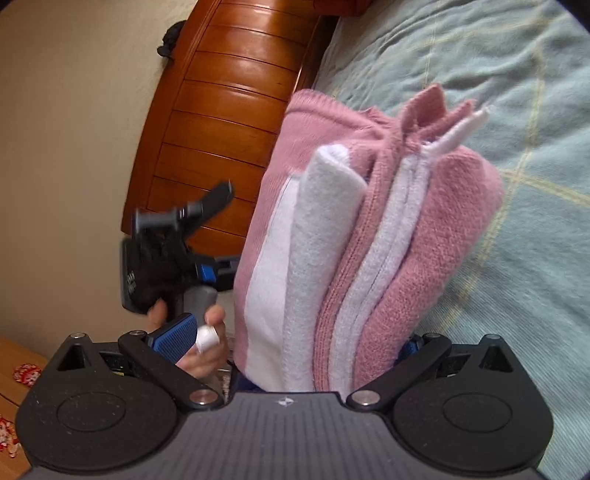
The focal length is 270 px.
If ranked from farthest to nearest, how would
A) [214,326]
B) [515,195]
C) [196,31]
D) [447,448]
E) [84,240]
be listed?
[84,240] → [196,31] → [214,326] → [515,195] → [447,448]

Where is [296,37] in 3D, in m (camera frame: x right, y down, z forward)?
(0.039, -0.772, 0.754)

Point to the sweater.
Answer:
(369,222)

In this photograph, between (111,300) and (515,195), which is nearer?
(515,195)

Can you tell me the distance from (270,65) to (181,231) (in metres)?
0.89

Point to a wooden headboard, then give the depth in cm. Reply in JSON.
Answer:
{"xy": [229, 111], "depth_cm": 82.1}

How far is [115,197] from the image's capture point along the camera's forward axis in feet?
3.02

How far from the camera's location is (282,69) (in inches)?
31.12

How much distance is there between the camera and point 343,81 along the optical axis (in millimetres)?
512

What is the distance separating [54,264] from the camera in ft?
3.12

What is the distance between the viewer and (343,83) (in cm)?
51.5

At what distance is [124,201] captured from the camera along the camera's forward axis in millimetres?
929

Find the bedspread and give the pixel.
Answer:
(516,74)

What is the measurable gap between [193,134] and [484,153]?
2.920 ft

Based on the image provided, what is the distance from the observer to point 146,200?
0.90m

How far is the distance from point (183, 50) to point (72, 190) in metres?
0.72

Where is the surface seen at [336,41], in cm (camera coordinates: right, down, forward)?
(16.5, -68.9, 68.3)

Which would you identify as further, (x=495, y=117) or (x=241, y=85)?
(x=241, y=85)

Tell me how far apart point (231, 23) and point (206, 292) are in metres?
1.03

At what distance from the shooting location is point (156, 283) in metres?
0.21
